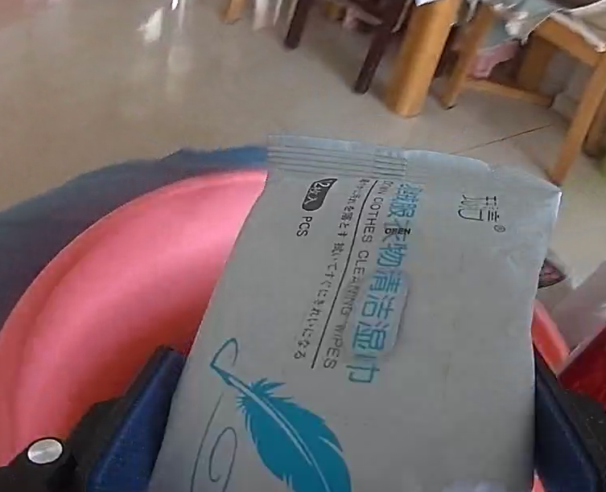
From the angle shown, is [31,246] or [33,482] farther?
[31,246]

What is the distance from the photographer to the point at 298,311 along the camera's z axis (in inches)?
4.46

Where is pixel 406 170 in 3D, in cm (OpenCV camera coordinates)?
(2.9, -2.1, 13.8)

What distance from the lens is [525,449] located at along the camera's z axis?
0.289 feet

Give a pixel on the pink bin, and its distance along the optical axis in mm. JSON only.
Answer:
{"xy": [44, 338], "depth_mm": 157}

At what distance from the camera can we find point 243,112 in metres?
1.215

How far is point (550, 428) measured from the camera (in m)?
0.086

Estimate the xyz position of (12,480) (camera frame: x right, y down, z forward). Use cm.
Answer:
(-5.1, 4.1, 6.8)

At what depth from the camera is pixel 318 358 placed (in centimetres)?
10.5

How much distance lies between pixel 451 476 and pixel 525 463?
0.016 metres

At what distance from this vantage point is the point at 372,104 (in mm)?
1338

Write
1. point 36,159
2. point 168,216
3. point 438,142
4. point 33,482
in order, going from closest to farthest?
1. point 33,482
2. point 168,216
3. point 36,159
4. point 438,142

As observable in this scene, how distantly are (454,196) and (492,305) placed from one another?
0.035m

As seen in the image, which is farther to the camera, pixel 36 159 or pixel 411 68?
pixel 411 68

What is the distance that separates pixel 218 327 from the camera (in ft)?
0.376

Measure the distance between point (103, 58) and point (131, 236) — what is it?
4.356ft

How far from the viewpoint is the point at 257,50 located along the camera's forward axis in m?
1.463

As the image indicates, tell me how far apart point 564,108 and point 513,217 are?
5.825ft
